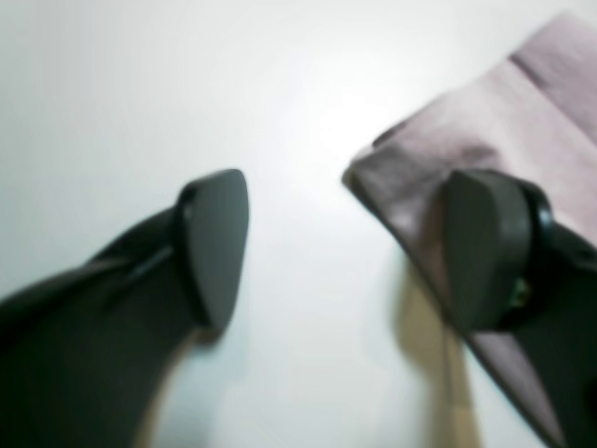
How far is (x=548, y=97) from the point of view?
0.437ft

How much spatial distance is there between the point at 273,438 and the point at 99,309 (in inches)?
2.79

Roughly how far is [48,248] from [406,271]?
110mm

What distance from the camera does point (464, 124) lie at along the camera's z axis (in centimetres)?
12.0

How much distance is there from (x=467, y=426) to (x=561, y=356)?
0.056 m

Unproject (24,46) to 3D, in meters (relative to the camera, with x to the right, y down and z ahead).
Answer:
(-0.088, -0.058, 0.135)

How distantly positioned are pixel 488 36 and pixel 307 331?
0.127m

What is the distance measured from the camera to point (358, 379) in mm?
116

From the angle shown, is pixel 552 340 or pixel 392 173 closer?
pixel 552 340

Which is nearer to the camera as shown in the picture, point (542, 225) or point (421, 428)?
point (542, 225)

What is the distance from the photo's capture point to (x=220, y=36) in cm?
13.6

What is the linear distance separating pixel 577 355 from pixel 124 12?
163mm

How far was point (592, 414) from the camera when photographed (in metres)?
0.063

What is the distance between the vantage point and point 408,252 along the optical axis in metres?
0.119

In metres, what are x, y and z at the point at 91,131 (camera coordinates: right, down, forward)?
(-0.065, -0.030, 0.131)

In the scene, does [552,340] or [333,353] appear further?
[333,353]

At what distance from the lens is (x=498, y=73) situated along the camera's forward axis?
0.135 m

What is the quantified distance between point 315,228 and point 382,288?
0.095 ft

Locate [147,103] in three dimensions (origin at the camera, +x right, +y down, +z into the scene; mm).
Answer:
(-49, -40, 132)

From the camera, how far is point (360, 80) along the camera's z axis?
133 millimetres

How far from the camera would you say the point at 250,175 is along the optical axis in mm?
129
